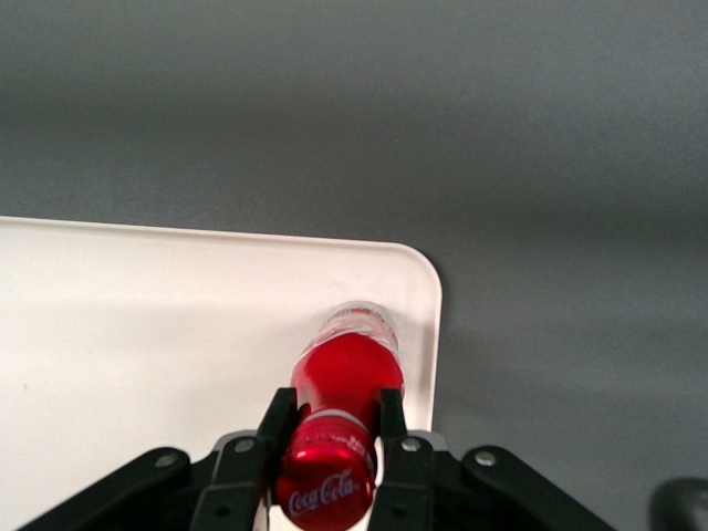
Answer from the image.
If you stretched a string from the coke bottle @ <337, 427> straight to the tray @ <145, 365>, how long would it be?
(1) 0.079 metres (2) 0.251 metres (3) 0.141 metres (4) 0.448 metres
2
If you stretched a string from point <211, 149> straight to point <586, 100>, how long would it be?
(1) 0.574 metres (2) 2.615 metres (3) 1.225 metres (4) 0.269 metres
4
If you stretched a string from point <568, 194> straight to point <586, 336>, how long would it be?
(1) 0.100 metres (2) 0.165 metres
1
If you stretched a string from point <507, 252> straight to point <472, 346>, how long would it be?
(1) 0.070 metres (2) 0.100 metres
1
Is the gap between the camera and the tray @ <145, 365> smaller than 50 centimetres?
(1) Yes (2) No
1
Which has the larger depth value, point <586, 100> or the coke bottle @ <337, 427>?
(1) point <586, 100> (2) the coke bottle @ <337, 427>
1
